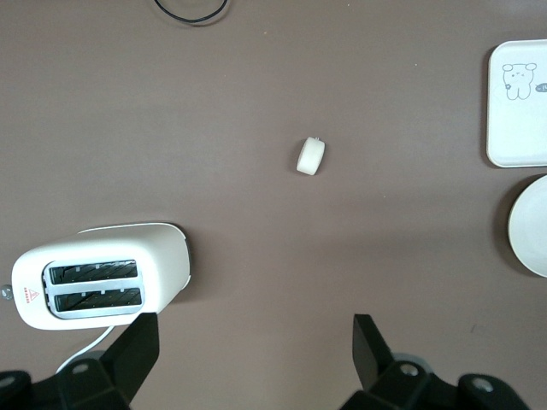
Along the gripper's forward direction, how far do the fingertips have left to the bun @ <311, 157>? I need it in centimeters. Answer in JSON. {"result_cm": 42.9}
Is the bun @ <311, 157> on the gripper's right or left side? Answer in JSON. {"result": "right"}
